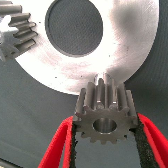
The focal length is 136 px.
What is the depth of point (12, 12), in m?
0.103
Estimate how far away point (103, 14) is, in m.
0.110
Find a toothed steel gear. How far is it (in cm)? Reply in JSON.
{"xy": [104, 117], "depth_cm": 8.1}
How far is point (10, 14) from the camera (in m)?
0.101
